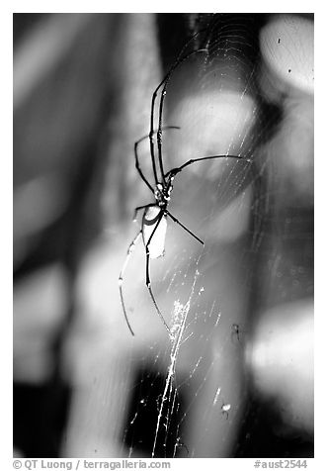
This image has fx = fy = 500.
Measured from the camera, the spider at pixel 160,193 is 24 cm away.
In this image, the depth of point 160,87 is roughly 24 cm.
Point 224,57 has a depth from the camera of 22 cm.
In camera coordinates, point 181,91 has a depth of 23 cm.
The z-distance from the camera to point 85,349 is 24 cm.
